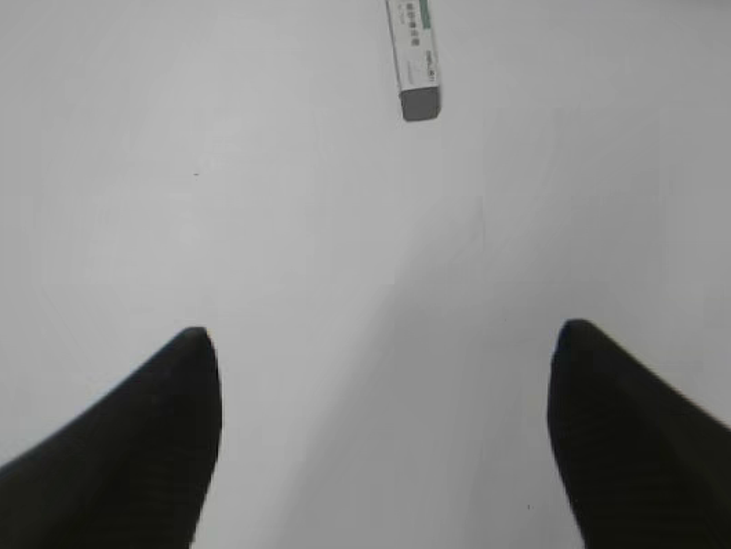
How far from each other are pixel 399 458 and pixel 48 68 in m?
0.21

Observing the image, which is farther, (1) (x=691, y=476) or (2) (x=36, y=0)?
(2) (x=36, y=0)

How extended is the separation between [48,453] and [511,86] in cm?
23.9

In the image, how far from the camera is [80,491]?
7.5 cm

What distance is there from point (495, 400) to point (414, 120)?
0.12m

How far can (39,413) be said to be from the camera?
0.27 m

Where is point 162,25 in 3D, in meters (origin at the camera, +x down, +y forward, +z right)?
(-0.100, 0.271, -0.081)

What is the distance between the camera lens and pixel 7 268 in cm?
26.6

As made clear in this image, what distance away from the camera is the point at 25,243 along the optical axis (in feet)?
0.88

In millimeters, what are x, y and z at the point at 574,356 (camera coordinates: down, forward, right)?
(13, 108, 33)

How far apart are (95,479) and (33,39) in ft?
0.80

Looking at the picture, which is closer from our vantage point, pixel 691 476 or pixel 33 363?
pixel 691 476

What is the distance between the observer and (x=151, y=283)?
0.27 meters

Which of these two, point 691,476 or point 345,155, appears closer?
point 691,476

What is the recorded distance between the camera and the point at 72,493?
0.246 feet

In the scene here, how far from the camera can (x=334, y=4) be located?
10.81 inches

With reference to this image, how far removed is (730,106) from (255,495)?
253 millimetres

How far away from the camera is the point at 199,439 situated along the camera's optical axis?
0.11m

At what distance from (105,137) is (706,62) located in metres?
0.25

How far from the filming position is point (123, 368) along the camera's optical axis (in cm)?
26.8

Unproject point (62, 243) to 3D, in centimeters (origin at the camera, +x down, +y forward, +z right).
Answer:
(-1.2, 26.7, -11.6)
